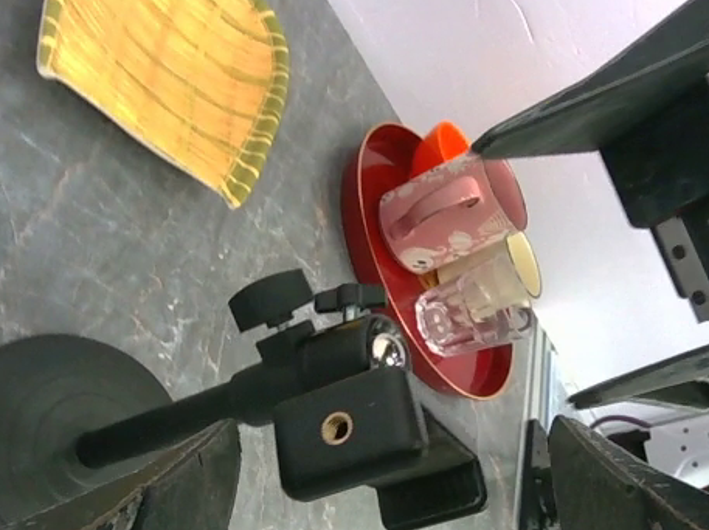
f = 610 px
What would you say the width of the pink mug seen at (461, 206) is, in centimeters? Roughly is fine. 8
Let me know the length of the pink mug seen at (461, 206). Measure in centimeters. Roughly is fine. 13
